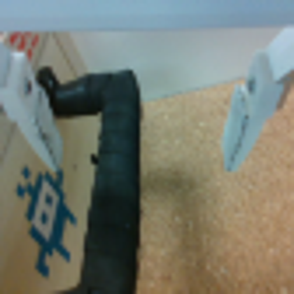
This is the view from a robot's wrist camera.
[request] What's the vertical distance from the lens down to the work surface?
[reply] 31.6 cm.
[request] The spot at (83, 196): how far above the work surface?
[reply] 6.5 cm.
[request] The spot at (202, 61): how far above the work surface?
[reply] 2.8 cm.
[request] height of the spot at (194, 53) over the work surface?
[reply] 4.2 cm.
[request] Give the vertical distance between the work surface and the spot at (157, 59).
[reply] 5.2 cm.
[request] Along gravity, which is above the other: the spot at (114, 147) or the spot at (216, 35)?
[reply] The spot at (114, 147).
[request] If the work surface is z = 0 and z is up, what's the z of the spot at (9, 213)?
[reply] 15.3 cm.
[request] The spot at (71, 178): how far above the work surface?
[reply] 9.0 cm.
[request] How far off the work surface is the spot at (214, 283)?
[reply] 0.0 cm.
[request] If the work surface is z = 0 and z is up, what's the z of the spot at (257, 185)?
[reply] 0.0 cm.
